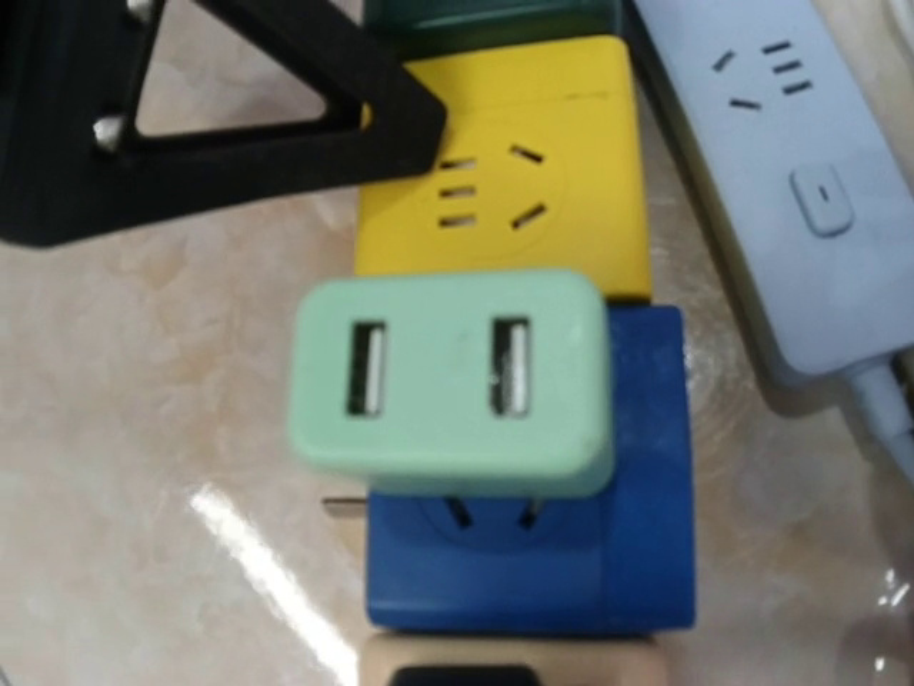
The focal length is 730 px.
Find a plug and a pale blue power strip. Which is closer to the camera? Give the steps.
Plug: at (450, 378), depth: about 8.8 cm
Pale blue power strip: at (800, 187), depth: about 15.4 cm
Comparison: 8.8 < 15.4
Answer: plug
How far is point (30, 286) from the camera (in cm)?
24.7
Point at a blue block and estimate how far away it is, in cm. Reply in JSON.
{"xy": [643, 500], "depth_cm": 12.1}
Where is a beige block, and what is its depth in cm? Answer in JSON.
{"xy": [514, 662], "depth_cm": 12.0}
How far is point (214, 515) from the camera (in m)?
0.205
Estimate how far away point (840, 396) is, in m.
0.169
